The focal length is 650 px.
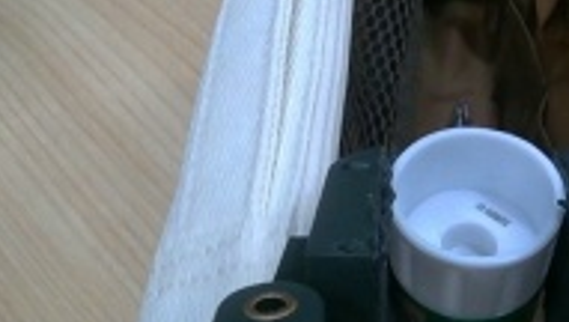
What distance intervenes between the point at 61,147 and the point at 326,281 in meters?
0.200

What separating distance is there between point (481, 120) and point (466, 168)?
0.137 metres

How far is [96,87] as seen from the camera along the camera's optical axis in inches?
10.62

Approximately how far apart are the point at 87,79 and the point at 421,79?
0.429 ft

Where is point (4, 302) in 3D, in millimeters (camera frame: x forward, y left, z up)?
(222, 85, -44)

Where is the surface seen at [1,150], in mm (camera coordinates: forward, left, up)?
(259, 100, 4)

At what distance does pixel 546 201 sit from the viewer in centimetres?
8.7

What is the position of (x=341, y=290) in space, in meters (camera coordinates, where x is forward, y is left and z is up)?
(0.074, -0.007, -0.015)

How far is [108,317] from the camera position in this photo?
212mm

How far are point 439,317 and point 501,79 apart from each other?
0.465ft

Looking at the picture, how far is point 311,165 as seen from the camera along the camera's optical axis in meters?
0.108

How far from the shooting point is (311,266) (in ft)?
0.243

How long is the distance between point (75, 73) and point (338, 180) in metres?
0.207

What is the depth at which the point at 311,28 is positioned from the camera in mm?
130

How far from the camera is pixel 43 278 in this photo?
0.735ft

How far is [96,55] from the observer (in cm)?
28.0

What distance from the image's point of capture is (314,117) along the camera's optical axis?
0.118 metres
